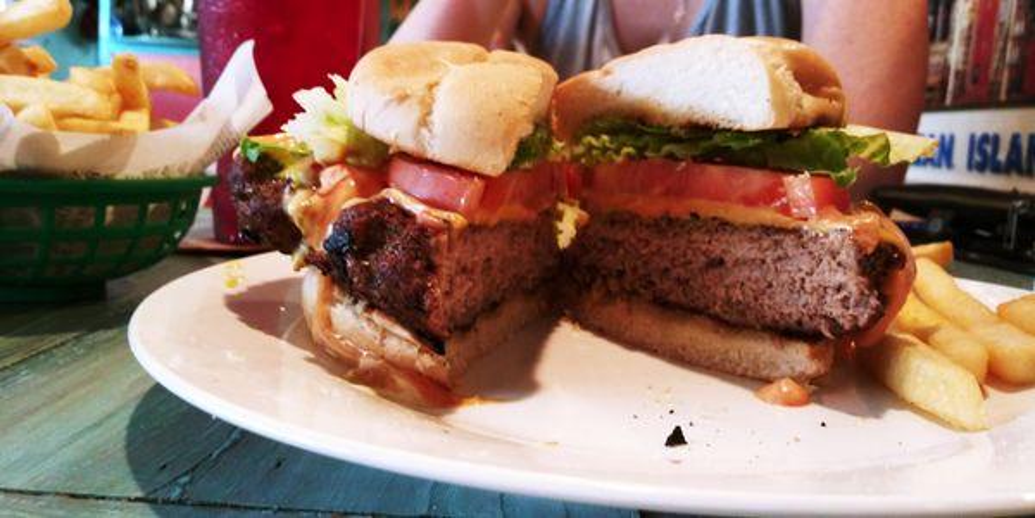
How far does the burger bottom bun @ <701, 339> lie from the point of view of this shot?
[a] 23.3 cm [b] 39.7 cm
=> [b]
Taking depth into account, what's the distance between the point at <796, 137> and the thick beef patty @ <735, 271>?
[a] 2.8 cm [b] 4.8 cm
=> [b]
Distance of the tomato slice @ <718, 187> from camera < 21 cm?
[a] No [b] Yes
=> [a]
